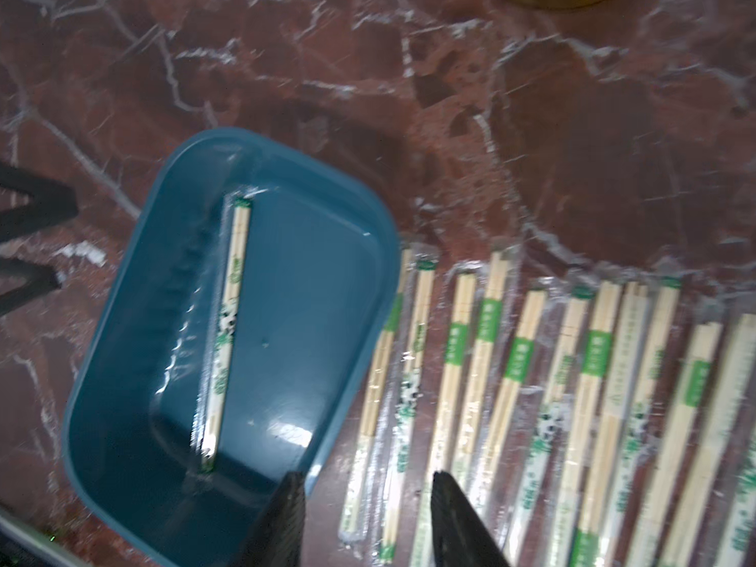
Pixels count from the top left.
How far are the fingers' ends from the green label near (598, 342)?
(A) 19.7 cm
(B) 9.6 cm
A
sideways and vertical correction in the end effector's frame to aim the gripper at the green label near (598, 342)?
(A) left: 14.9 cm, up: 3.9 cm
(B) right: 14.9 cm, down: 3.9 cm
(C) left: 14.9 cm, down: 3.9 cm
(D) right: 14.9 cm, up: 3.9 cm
B
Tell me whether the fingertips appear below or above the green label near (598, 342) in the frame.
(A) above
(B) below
B
